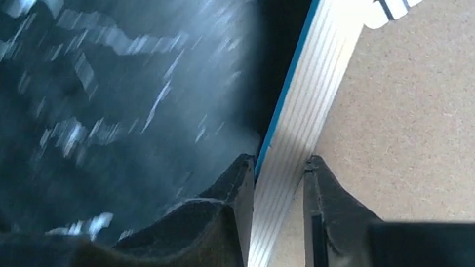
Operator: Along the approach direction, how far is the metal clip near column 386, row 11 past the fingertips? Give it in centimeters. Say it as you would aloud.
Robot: three centimetres
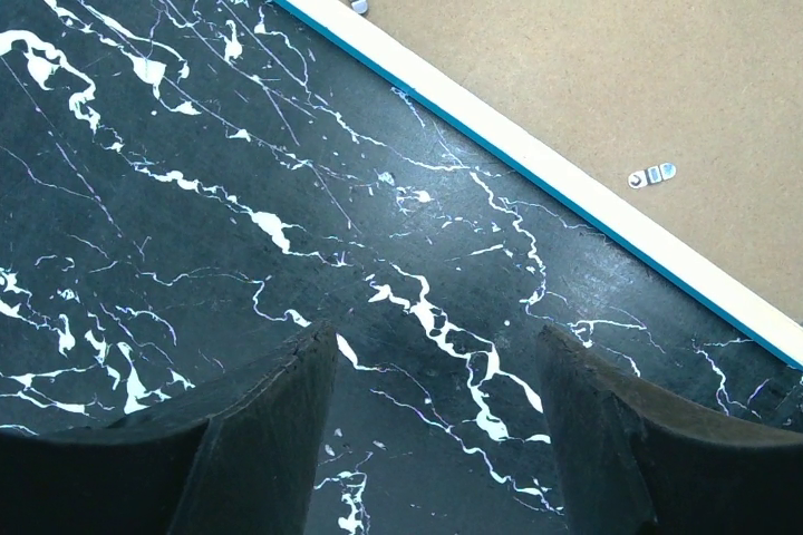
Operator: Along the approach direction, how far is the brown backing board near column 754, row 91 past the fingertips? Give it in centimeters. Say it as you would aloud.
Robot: fourteen centimetres
